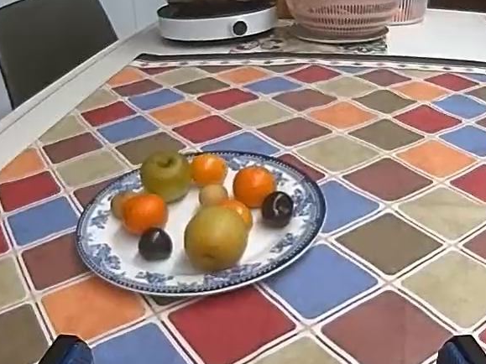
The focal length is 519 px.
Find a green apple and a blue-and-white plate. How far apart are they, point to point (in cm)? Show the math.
Green apple: at (165, 173), depth ≈ 45.8 cm
Blue-and-white plate: at (300, 237), depth ≈ 40.5 cm
Difference in the image plane ≈ 12.7 cm
Depth difference = 45.8 - 40.5 = 5.3 cm
Distance = sqrt(difference in the image plane^2 + depth difference^2) = sqrt(12.7^2 + 5.3^2) = 13.8 cm
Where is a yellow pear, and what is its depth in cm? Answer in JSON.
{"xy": [216, 239], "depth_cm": 37.4}
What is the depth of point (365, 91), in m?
0.712
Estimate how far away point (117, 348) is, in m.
0.330
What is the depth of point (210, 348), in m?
0.329
